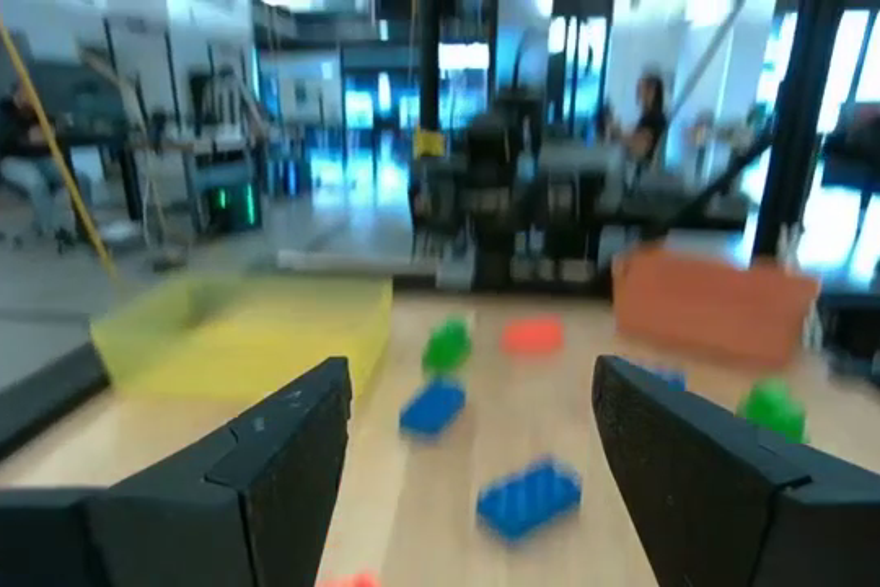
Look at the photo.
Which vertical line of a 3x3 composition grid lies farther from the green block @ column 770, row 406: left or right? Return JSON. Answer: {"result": "left"}
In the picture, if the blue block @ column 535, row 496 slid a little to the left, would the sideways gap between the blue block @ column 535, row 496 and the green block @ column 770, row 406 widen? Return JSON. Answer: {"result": "yes"}
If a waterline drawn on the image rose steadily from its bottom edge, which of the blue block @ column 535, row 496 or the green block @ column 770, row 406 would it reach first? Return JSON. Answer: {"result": "the blue block"}
